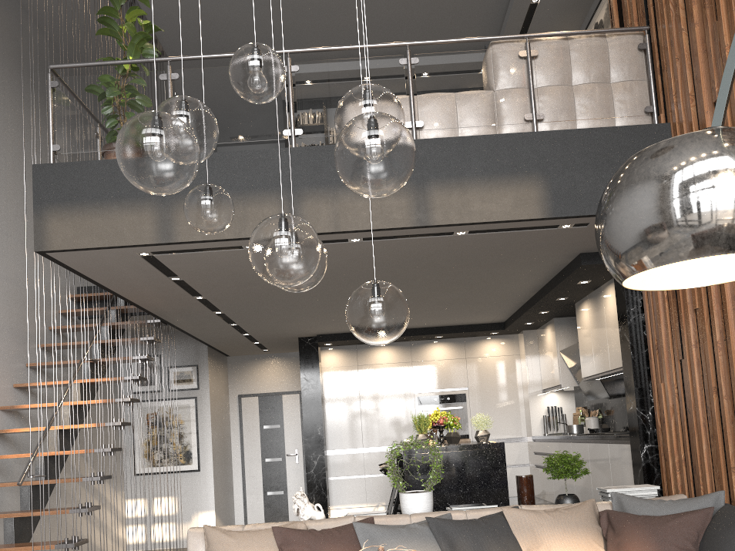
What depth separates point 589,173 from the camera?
4662 millimetres

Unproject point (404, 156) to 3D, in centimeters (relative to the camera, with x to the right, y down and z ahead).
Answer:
(10, -33, 195)

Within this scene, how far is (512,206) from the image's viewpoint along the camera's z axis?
4.62 m

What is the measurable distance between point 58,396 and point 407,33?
18.8 feet

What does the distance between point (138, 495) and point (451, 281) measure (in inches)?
208

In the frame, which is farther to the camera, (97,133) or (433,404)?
(433,404)

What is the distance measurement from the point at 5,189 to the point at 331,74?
368 centimetres

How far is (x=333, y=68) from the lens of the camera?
4.95m

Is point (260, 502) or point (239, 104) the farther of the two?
point (260, 502)

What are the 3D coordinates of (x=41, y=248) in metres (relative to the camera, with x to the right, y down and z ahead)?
(-2.16, -0.17, 4.59)

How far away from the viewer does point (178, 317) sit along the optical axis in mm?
7072

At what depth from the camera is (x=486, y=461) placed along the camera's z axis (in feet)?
18.8

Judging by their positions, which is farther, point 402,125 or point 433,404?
point 433,404

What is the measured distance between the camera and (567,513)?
11.6 ft

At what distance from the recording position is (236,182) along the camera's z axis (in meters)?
4.68

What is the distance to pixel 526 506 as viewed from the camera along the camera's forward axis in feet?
12.4

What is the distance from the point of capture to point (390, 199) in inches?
183

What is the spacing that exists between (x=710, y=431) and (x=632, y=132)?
2058 millimetres

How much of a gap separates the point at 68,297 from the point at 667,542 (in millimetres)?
6742

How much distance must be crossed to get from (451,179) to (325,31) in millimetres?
4338

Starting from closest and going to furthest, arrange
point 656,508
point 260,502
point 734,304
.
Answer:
point 656,508 < point 734,304 < point 260,502

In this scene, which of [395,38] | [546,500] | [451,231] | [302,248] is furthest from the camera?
[395,38]

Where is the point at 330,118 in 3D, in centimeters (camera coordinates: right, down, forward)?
(-25, -106, 486)
